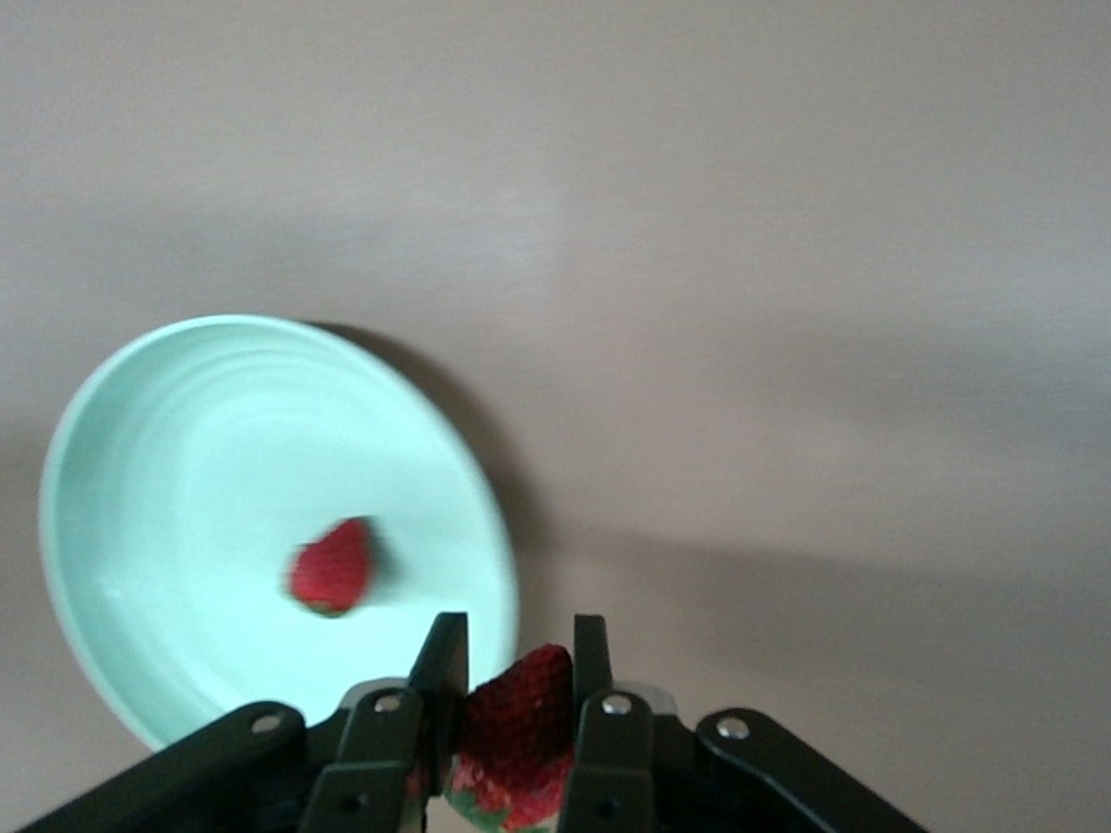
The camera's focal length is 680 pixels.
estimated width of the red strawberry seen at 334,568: 32 millimeters
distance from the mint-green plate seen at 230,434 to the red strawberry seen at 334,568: 73 millimeters
